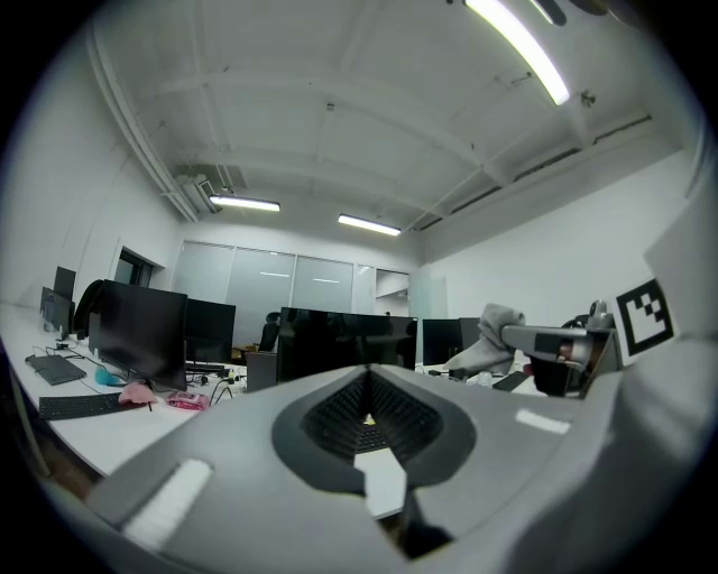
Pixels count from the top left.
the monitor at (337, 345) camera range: 25.6in
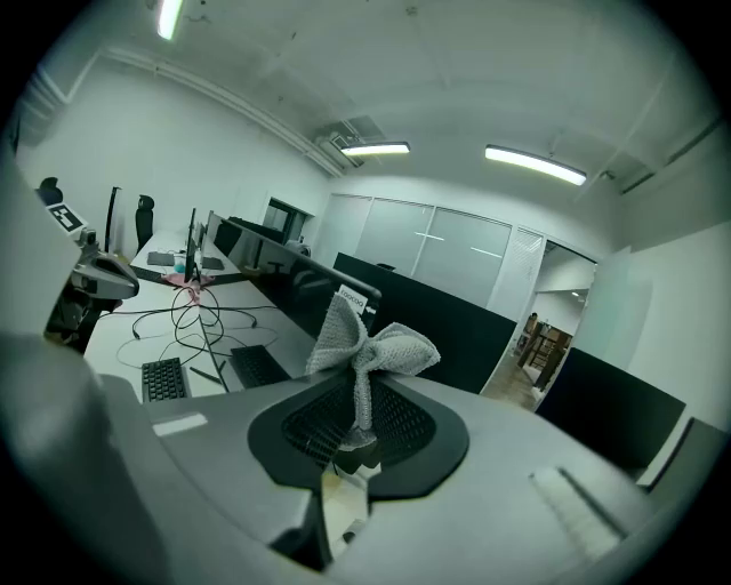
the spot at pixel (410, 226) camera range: 105.5in
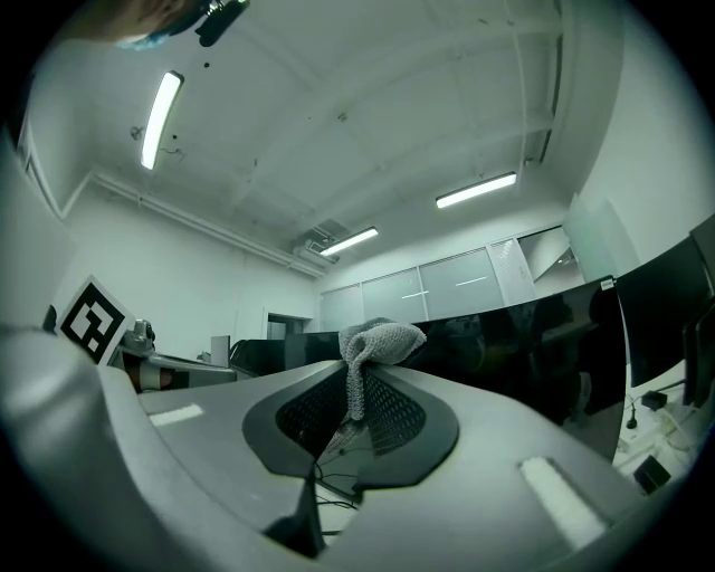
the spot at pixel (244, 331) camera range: 100.8in
